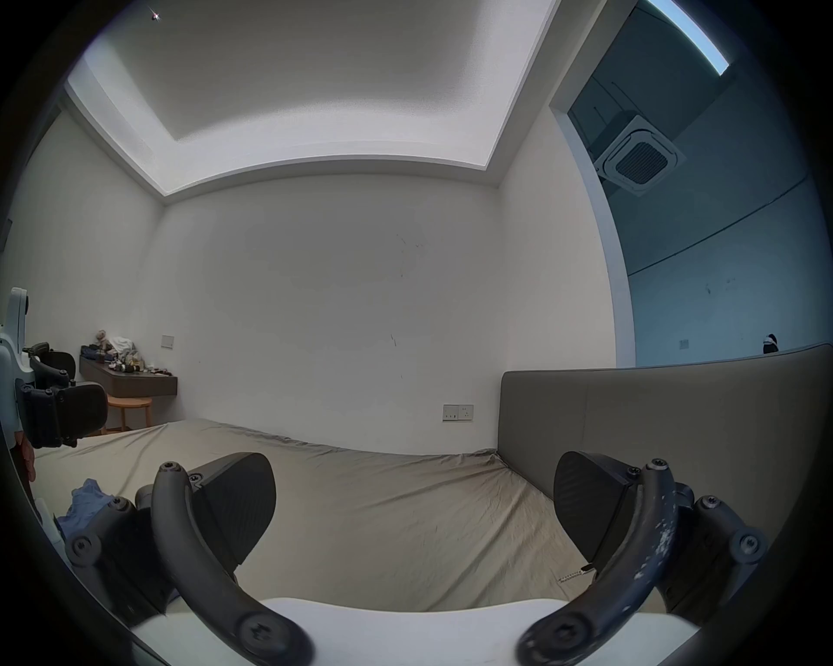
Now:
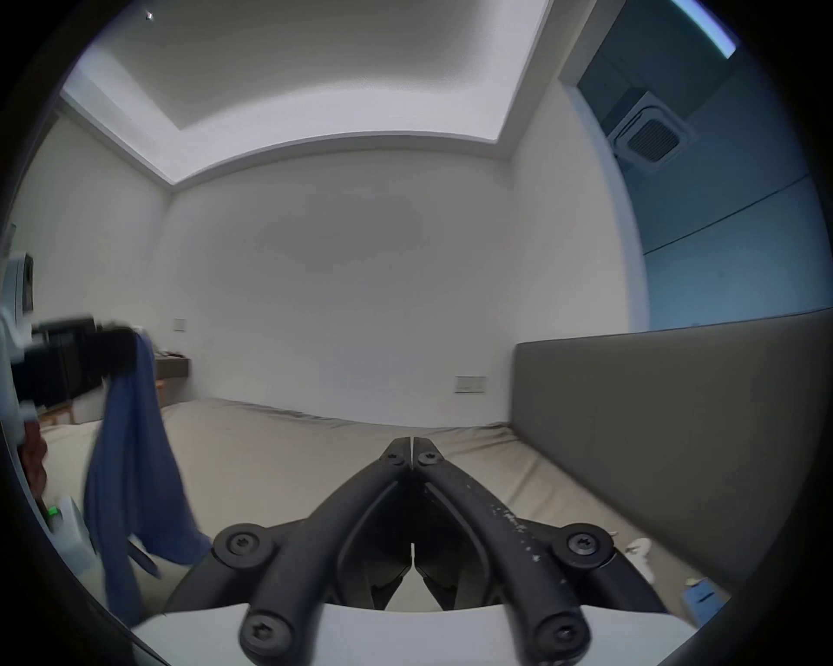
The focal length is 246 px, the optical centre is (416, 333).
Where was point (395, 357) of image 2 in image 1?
[383, 385]
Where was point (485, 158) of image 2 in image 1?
[475, 184]
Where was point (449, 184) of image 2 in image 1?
[439, 211]
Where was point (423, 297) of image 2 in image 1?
[411, 325]
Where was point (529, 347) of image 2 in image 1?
[516, 376]
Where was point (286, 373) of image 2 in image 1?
[273, 398]
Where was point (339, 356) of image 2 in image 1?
[327, 383]
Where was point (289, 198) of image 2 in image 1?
[280, 219]
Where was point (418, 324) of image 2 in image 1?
[406, 352]
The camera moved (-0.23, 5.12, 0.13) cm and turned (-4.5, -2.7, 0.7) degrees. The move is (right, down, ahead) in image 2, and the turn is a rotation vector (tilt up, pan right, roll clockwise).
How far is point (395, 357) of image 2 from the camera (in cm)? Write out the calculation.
Match in image 1: (383, 385)
Lens distortion: small
With the camera's turn undone = (383, 385) rotated by (4.5, 2.7, -0.7) degrees = (396, 365)
Disparity in y = 365 − 357 = 8 px, too small to triangulate
Depth by eye ≈ 138.4 cm
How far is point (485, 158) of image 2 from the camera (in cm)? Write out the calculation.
Match in image 1: (475, 184)
Lens distortion: too large to triangulate
Depth by eye ≈ 149.4 cm
